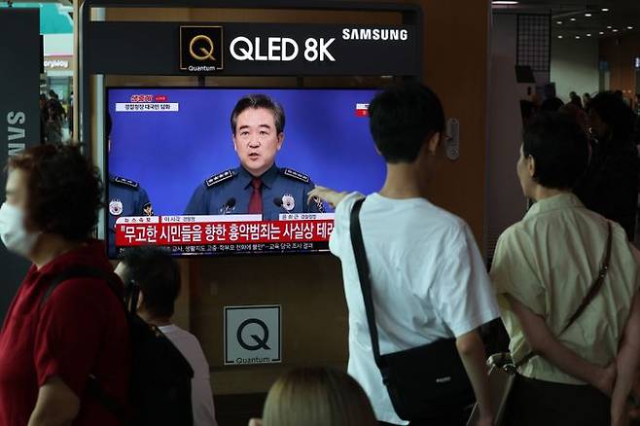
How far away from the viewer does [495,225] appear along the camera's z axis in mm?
5617

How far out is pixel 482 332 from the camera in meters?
3.55

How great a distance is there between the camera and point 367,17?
460cm

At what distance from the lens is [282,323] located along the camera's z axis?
15.3ft

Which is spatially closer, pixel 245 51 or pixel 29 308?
pixel 29 308

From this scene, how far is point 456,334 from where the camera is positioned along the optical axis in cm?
198

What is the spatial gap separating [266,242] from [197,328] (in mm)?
699

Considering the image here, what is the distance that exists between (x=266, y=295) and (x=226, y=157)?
2.59 feet

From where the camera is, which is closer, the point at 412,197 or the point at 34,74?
the point at 412,197

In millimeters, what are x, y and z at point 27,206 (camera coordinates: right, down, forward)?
(-606, -13, 1968)

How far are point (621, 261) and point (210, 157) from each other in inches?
87.2

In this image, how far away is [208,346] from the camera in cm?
463

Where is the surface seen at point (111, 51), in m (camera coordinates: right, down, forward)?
(-0.87, -0.68, 3.96)

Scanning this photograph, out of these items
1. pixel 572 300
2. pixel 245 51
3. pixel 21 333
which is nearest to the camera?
pixel 21 333

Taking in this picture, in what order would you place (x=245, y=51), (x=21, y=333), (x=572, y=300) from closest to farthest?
(x=21, y=333)
(x=572, y=300)
(x=245, y=51)

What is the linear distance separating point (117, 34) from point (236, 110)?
599 millimetres

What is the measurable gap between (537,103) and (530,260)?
26.2 ft

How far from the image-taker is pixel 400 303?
2035 mm

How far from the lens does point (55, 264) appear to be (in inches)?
75.7

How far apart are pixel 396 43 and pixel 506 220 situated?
5.90ft

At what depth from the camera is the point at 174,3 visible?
4.00m

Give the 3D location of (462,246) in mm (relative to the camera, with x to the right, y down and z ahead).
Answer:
(296, 70, 1969)

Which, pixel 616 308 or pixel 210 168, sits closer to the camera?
pixel 616 308
